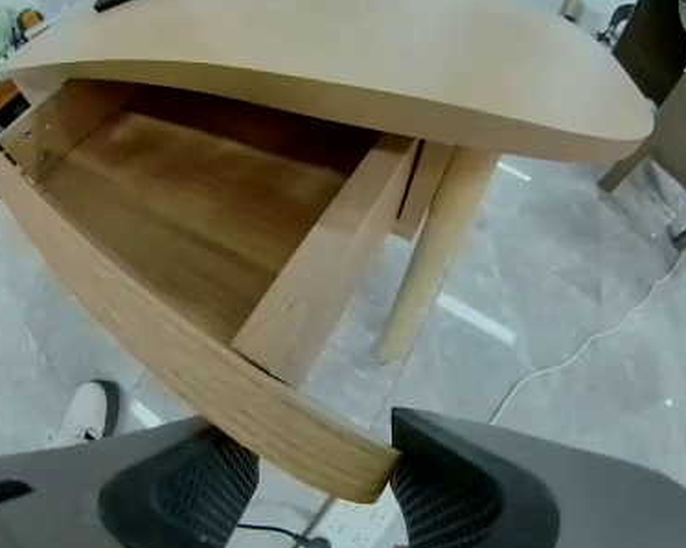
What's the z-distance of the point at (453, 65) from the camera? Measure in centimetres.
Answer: 9.0 cm
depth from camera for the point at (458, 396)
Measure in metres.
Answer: 0.451 m
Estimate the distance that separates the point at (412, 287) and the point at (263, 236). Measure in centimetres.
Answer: 17.1 cm
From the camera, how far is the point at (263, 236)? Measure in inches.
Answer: 6.1 in
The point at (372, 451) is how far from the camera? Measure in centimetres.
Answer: 7.6 cm
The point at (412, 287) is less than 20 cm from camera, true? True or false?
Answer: false
